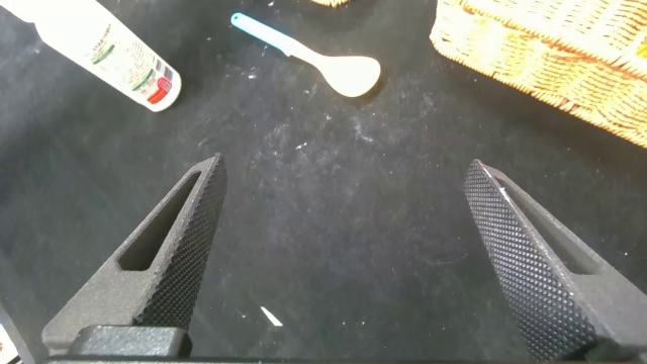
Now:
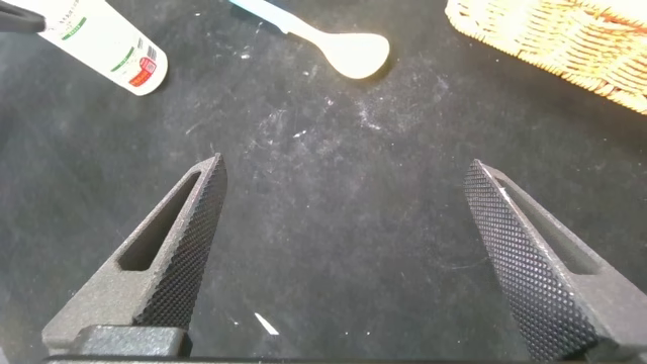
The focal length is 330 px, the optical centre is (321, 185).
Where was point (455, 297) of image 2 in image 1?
[440, 289]
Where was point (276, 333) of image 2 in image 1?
[280, 324]
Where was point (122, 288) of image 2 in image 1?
on the gripper
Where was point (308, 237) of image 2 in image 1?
[309, 237]
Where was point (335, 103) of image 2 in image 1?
[332, 118]
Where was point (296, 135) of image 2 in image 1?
[298, 147]
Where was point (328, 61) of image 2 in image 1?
[326, 81]
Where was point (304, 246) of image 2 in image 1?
[306, 246]
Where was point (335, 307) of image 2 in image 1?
[333, 300]
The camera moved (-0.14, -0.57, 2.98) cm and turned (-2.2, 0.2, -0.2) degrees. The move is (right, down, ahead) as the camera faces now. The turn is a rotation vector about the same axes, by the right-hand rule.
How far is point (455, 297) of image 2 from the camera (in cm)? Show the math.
Match in image 1: (440, 289)
Lens distortion: small
Corrected for the turn = (440, 289) rotated by (2.2, -0.2, 0.2) degrees = (437, 276)
Shift in y = 276 - 297 = -21 px
Pixels from centre = 276 - 185 = 91 px
Depth = (focal length * move down - pixels from centre * move ahead) / shift = (330 * (-0.57) - 91 * 2.98) / (-21) = (-188.1 - 271.18) / (-21) = -459.28 / (-21) = 21.9 cm
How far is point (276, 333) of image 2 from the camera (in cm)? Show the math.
Match in image 1: (280, 324)
Lens distortion: small
Corrected for the turn = (280, 324) rotated by (2.2, -0.2, 0.2) degrees = (279, 309)
Shift in y = 309 - 333 = -24 px
Pixels from centre = 309 - 185 = 124 px
Depth = (focal length * move down - pixels from centre * move ahead) / shift = (330 * (-0.57) - 124 * 2.98) / (-24) = (-188.1 - 369.52) / (-24) = -557.62 / (-24) = 23.2 cm
